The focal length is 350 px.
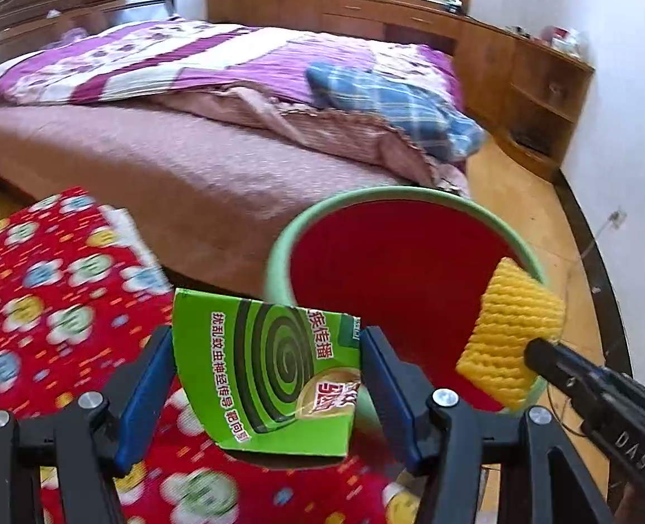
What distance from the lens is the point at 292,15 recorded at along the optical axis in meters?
2.35

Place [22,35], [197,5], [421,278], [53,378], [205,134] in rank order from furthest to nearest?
[197,5] > [22,35] > [205,134] > [421,278] > [53,378]

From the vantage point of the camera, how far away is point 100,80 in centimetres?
82.3

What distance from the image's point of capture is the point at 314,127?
605mm

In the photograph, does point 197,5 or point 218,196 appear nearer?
point 218,196

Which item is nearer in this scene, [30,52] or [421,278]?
[421,278]

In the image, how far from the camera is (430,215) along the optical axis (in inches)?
13.35

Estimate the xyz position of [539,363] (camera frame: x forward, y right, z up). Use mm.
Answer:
(158, 123, -57)

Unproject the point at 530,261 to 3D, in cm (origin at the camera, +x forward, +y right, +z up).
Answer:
(27.9, 19.4, -0.2)

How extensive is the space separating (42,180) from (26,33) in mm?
1231

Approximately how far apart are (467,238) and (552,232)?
147.2 cm

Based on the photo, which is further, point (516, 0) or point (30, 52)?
point (516, 0)

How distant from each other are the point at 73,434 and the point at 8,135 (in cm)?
131.5

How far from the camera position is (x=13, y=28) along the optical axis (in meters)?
0.93

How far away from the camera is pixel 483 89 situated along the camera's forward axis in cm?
210.9

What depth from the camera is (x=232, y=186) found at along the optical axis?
0.58 metres

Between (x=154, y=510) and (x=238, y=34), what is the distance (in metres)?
2.01

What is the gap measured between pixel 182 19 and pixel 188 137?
7.068 ft

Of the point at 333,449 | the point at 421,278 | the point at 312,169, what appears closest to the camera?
the point at 333,449

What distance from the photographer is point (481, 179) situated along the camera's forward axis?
1.67m

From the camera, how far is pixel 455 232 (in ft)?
1.11

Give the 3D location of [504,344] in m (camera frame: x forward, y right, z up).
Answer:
(0.176, 0.107, -0.048)

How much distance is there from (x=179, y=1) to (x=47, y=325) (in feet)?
10.26
